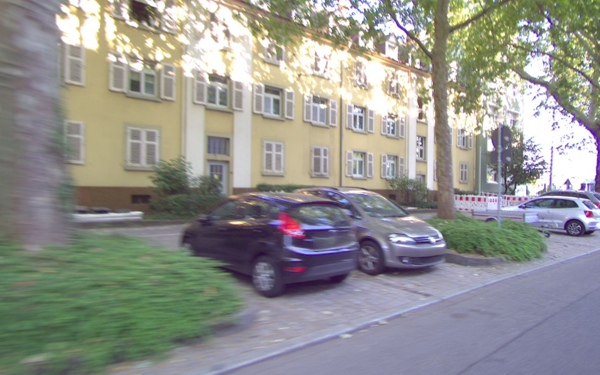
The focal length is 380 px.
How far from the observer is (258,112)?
19.9m

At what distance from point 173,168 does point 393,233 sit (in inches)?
499

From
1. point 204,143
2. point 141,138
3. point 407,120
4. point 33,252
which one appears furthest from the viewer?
point 407,120

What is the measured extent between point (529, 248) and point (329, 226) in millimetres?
5844

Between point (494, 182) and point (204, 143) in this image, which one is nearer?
point (204, 143)

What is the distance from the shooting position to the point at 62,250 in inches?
171

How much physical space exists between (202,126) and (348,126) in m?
9.86

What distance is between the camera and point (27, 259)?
390 cm

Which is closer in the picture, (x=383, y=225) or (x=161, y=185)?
(x=383, y=225)

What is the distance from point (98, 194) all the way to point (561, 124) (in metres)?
35.4

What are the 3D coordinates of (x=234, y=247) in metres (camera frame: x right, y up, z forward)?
(-1.04, -0.92, 6.04)

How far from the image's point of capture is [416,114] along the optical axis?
2825cm

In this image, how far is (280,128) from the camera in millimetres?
20760

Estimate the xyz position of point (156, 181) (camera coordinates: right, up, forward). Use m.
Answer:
(-5.42, 0.23, 14.41)

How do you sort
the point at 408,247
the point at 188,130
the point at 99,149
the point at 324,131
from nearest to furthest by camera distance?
the point at 408,247
the point at 99,149
the point at 188,130
the point at 324,131

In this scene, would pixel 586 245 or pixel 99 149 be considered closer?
pixel 586 245

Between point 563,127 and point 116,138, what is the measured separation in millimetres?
35099

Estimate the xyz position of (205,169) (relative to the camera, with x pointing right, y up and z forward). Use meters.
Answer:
(-4.47, 0.80, 17.96)

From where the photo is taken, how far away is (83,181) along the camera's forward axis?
15.0 metres

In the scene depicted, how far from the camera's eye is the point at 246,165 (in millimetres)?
19340

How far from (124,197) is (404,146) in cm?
1940

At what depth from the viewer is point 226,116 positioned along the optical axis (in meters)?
18.7

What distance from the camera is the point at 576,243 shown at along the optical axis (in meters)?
11.5
